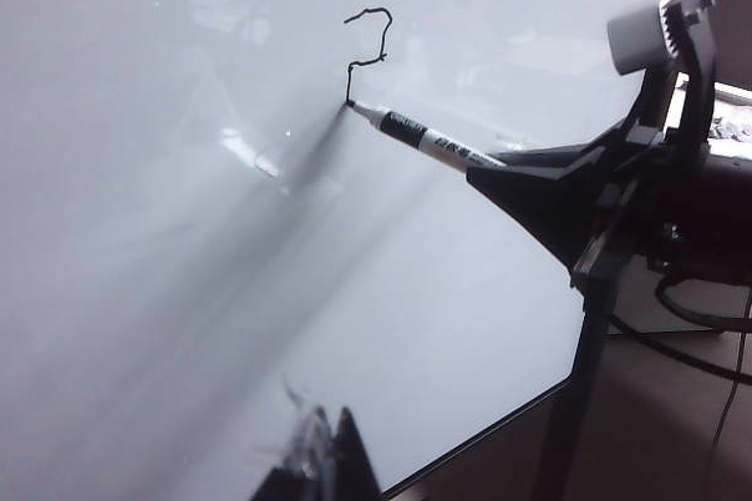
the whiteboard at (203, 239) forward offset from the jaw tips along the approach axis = 211 mm
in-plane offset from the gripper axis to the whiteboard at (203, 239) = left by 97 mm, down by 98 mm
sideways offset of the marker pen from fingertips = right by 35 mm
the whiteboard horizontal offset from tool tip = left by 97 mm
